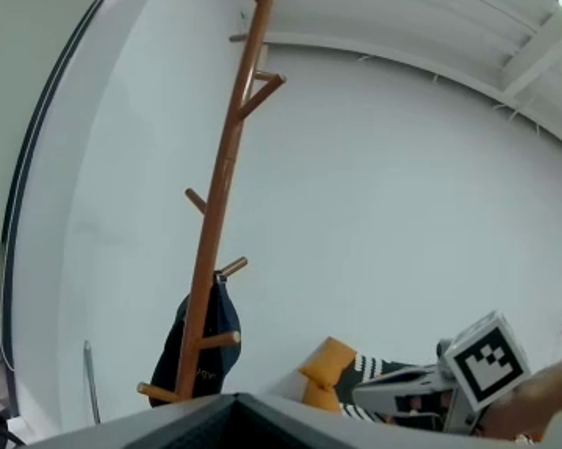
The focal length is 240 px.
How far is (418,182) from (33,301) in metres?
1.975

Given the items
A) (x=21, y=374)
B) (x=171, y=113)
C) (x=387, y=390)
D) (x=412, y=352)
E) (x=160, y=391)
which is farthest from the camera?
(x=412, y=352)

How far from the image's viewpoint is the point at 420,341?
134.0cm

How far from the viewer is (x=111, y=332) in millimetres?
561

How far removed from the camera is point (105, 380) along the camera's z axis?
0.507 meters

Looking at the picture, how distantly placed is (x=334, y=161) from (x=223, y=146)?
1.290 metres

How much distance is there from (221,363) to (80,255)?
0.448 meters

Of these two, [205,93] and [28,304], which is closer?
[28,304]

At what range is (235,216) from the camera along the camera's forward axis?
58.69 inches

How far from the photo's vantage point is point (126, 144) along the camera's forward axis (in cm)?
59.4

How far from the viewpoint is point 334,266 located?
143.3cm

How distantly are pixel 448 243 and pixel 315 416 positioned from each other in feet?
5.827

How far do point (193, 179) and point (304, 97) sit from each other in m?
1.033

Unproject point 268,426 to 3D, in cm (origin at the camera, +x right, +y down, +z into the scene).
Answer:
(-0.1, 7.4, 6.7)

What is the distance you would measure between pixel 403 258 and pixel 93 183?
1.586m

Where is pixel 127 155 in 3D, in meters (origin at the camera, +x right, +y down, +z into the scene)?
(-0.432, -0.224, 0.609)

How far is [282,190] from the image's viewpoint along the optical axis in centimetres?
152.7

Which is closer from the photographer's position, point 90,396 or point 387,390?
point 387,390

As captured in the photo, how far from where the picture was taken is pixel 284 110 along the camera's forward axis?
1638 millimetres

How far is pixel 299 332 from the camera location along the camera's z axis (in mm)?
1351

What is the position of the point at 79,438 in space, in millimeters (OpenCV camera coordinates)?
(-63, 66, 37)

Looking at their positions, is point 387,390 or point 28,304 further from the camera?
point 28,304

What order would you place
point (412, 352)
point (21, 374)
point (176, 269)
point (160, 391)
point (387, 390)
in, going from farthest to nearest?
point (412, 352) → point (176, 269) → point (21, 374) → point (160, 391) → point (387, 390)
